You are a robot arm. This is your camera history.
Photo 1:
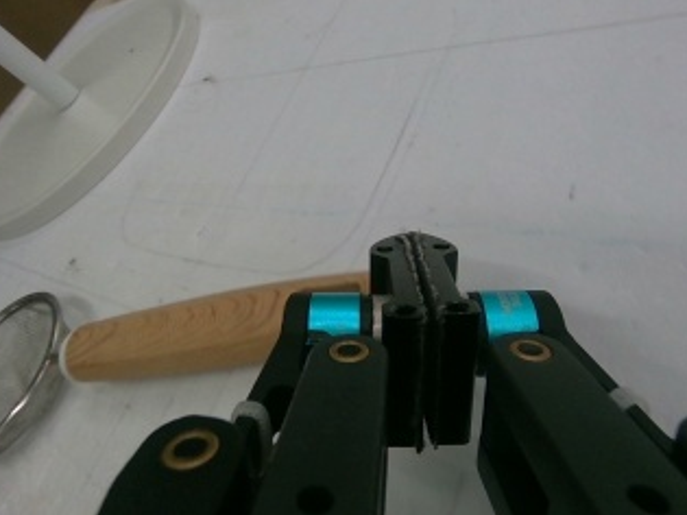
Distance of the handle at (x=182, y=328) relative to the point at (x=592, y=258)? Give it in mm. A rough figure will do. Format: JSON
{"value_mm": 113}
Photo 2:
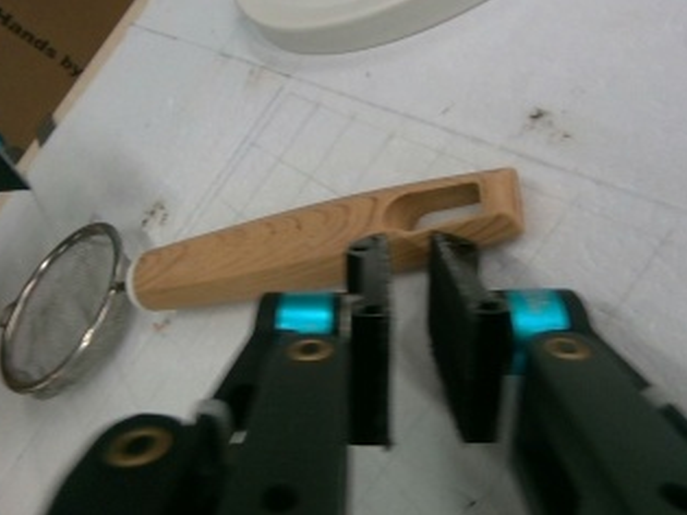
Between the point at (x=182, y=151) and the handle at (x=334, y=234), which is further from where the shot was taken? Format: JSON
{"value": "point at (x=182, y=151)"}
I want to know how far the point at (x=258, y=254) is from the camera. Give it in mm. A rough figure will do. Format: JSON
{"value_mm": 127}
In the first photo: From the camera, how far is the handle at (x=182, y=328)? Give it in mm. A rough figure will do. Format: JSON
{"value_mm": 142}
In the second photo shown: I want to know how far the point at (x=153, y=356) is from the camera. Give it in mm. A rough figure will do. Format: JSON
{"value_mm": 163}
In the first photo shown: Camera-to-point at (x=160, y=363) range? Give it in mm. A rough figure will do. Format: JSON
{"value_mm": 148}
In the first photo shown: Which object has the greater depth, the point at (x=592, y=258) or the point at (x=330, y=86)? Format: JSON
{"value": "point at (x=330, y=86)"}
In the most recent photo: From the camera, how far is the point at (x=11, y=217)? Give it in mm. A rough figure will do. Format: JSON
{"value_mm": 299}
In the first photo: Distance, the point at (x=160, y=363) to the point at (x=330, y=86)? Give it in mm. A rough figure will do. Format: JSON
{"value_mm": 125}
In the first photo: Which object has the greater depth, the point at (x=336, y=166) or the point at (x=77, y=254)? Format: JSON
{"value": "point at (x=77, y=254)"}
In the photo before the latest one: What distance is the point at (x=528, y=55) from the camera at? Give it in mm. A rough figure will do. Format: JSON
{"value_mm": 147}
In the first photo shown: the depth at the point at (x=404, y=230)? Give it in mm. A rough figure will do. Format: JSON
{"value_mm": 138}
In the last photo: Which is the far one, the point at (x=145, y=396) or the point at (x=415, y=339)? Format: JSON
{"value": "point at (x=145, y=396)"}
